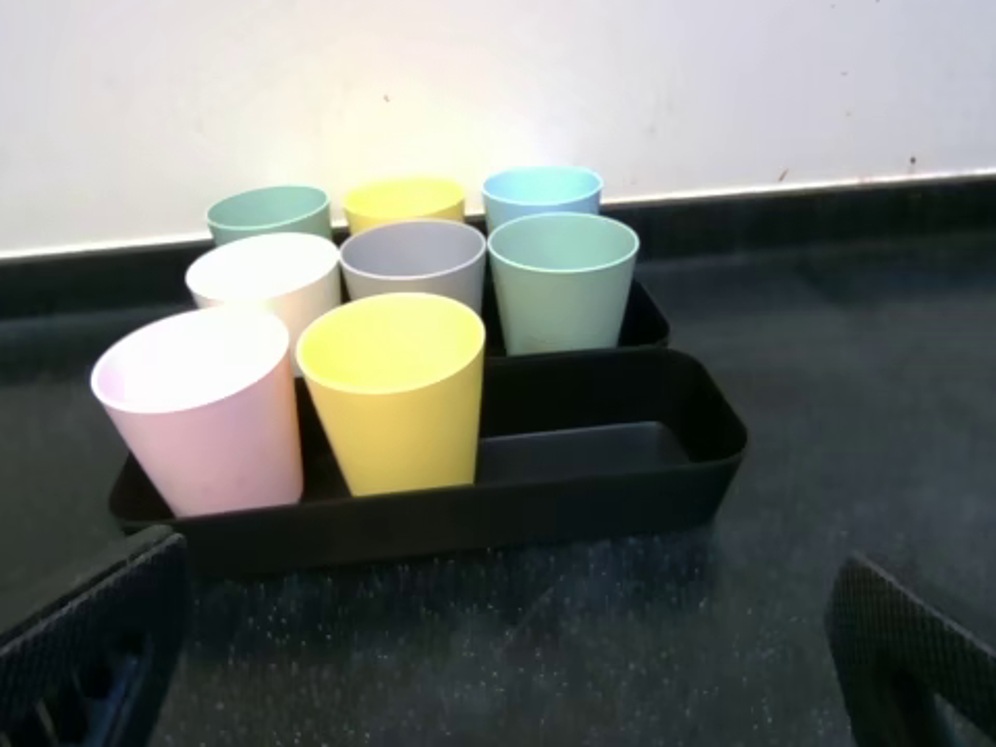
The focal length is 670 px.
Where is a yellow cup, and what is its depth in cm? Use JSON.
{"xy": [391, 351], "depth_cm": 31.9}
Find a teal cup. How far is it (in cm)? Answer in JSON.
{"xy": [561, 252], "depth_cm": 41.4}
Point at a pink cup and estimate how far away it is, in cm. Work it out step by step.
Location: (191, 376)
Endpoints: (184, 313), (208, 513)
Size in the image = √((208 - 184)² + (513 - 313)²) = 201 px
Actual size ≈ 9.2 cm
Depth = focal length × actual size / size in the image = 670 × 9.2 / 201 = 30.7 cm
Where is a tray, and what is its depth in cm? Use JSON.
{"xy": [611, 428], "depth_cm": 36.4}
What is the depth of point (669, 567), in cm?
28.6
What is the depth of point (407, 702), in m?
0.240
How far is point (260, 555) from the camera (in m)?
0.282
